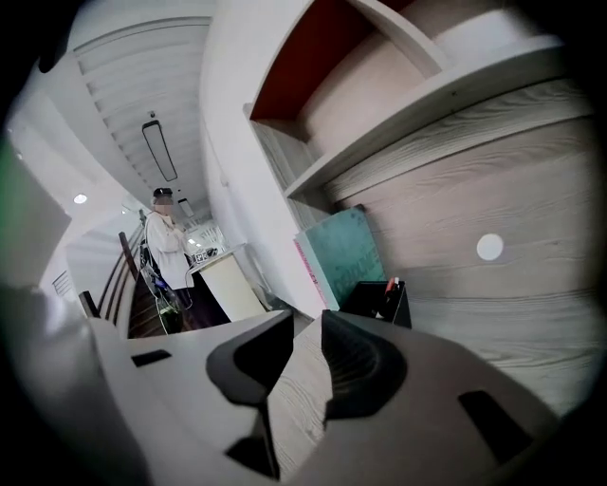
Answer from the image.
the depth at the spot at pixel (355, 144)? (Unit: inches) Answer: 5.9 inches.
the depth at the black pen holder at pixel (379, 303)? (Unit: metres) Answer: 0.197 metres.
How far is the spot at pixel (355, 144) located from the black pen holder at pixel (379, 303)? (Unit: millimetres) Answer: 225 millimetres.
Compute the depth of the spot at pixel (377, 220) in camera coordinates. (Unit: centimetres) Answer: 29.8 centimetres.
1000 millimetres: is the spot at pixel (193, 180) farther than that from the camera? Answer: Yes.
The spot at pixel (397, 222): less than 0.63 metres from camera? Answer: Yes.
